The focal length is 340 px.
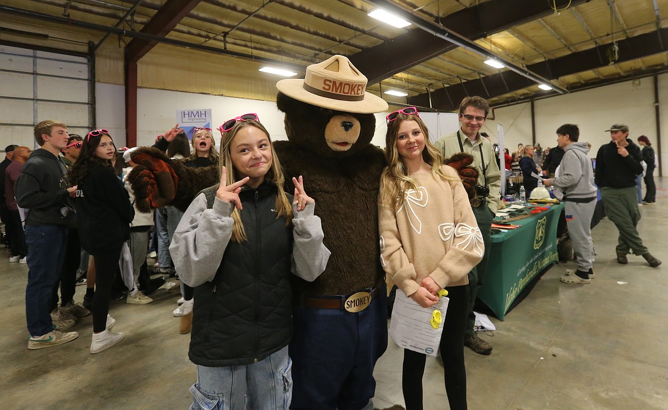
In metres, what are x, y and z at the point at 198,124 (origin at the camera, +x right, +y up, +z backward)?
(-2.33, 1.40, -5.94)

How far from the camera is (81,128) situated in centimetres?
663

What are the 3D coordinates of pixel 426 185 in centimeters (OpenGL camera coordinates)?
(39, 8, -144)

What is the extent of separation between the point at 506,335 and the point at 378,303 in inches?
67.5

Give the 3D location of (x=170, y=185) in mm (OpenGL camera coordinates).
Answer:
(-597, 72, -1254)

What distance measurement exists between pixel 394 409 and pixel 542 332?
1523 millimetres

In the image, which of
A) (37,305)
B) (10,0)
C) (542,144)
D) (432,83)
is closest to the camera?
(37,305)

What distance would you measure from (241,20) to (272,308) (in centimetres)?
670

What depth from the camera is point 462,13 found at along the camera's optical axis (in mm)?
6375

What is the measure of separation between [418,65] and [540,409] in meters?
9.40

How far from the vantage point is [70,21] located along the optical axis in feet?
17.4

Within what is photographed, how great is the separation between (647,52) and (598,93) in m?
4.89

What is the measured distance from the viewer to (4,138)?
606cm

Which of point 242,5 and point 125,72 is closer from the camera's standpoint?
point 242,5

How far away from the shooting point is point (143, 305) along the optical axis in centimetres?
341

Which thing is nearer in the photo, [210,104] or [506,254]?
[506,254]

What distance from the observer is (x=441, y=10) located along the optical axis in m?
6.47

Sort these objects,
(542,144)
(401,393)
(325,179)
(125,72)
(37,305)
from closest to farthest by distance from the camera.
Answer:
(325,179)
(401,393)
(37,305)
(125,72)
(542,144)

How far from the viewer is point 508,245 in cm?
269

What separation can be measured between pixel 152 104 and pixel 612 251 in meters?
8.62

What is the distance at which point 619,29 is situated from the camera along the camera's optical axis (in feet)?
26.1

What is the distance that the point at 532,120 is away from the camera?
14.0 m

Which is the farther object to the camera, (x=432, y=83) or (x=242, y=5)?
(x=432, y=83)
